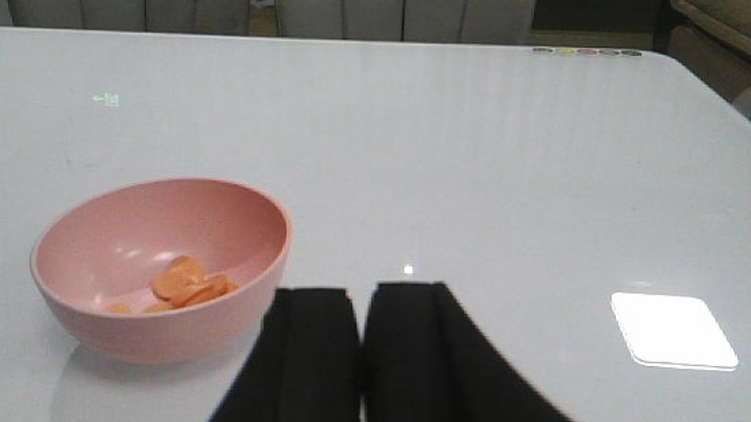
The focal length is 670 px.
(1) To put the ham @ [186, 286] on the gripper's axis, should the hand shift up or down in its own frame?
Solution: down
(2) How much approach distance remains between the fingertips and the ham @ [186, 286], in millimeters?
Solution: 251 mm
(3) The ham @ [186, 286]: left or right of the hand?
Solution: left
